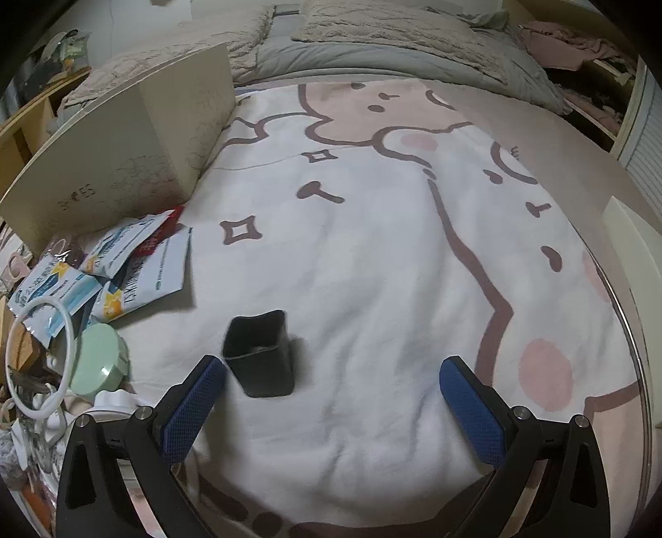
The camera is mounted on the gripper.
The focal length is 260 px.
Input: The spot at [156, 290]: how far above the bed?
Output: ~16mm.
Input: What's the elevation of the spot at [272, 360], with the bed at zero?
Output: ~22mm.
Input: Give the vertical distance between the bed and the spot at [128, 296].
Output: ~16mm.
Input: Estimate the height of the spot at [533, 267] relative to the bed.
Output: ~0mm.
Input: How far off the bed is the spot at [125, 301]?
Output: ~15mm.
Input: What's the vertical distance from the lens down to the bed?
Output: ~111mm.
